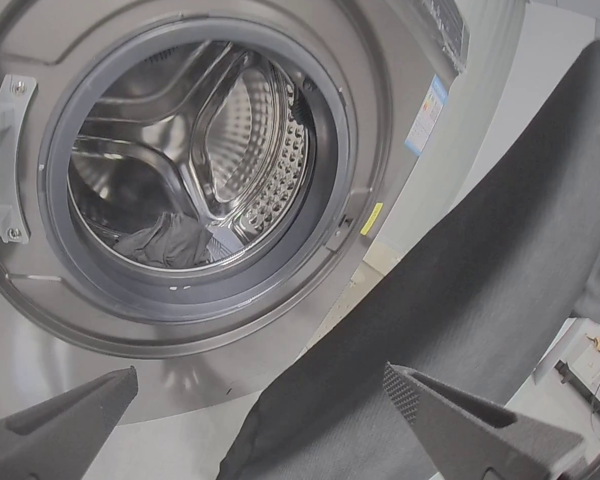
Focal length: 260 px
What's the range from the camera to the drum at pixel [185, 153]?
0.454 m
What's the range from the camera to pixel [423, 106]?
0.339 m
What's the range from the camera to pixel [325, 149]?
0.309 m
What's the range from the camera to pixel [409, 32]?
0.250 m
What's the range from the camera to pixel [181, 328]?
0.294 m
